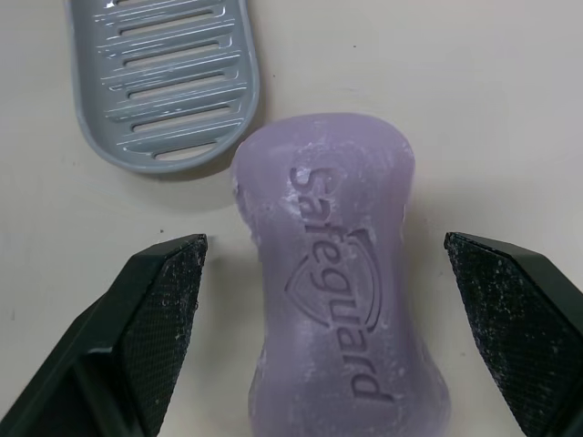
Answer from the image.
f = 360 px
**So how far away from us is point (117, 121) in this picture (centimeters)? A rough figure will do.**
Close to 11 cm.

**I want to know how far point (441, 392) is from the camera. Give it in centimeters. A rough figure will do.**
Point (441, 392) sits about 8 cm away.

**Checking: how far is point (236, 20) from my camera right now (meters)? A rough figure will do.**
Point (236, 20) sits about 0.12 m away.

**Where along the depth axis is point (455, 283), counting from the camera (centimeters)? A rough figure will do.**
Close to 10 cm.

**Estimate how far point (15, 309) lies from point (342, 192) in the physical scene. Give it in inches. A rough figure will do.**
About 4 in.

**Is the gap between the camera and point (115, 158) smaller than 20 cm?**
Yep.

